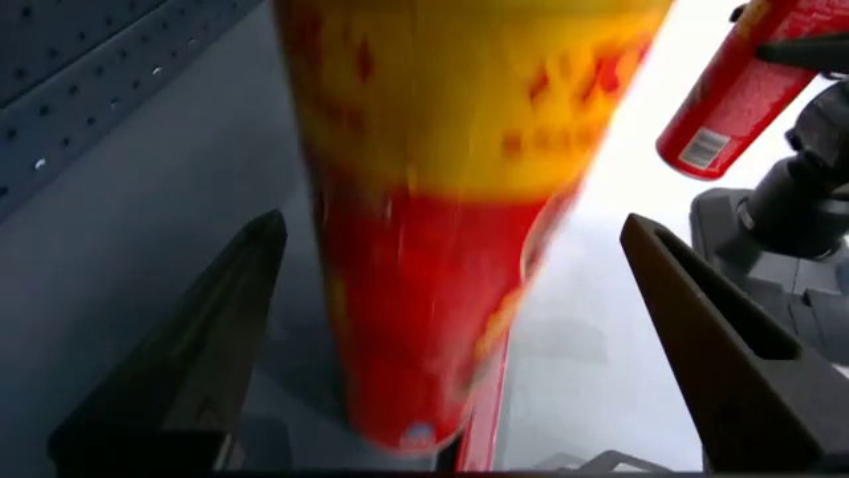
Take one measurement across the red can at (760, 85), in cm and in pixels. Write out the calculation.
Real size ≈ 6.2 cm
Edges: (716, 53), (786, 104)
Size in the image = √((786 - 716)² + (104 - 53)²) = 87 px
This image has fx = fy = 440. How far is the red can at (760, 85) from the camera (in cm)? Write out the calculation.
Distance = focal length · real size / size in the image = 440 · 6.2 / 87 = 31.4 cm
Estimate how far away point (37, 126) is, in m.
0.286
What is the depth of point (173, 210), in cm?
28.6
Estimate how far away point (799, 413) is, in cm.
6.8
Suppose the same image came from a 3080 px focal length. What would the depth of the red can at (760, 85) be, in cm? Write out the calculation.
Distance = focal length · real size / size in the image = 3080 · 6.2 / 87 = 219.5 cm
